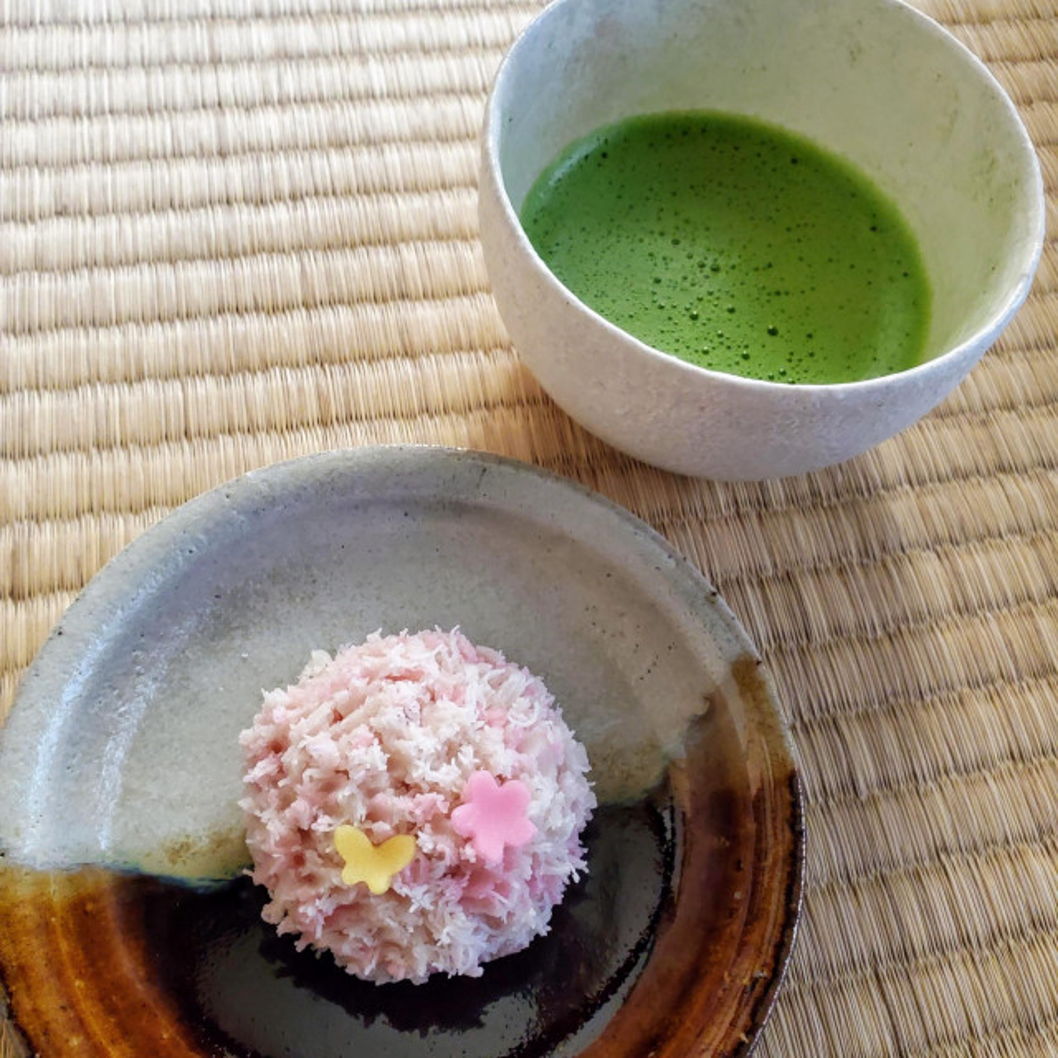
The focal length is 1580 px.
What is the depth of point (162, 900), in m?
0.259
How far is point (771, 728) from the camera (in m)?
0.269
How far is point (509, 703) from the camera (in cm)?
27.3
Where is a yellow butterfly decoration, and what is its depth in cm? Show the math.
Position in the image: (372, 858)
Edge pixels: (338, 852), (410, 862)
Apparent size = sqrt((410 - 338)**2 + (862 - 852)**2) = 73 px
Actual size ~ 1.2 cm
Distance = focal length * actual size / apparent size = 1580 * 1.2 / 73 = 26.0 cm
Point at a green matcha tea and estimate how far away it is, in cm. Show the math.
Position in the image: (734, 248)
Edge pixels: (536, 182), (926, 314)
Apparent size = sqrt((926 - 536)**2 + (314 - 182)**2) = 412 px
Actual size ~ 8.1 cm
Distance = focal length * actual size / apparent size = 1580 * 8.1 / 412 = 31.1 cm
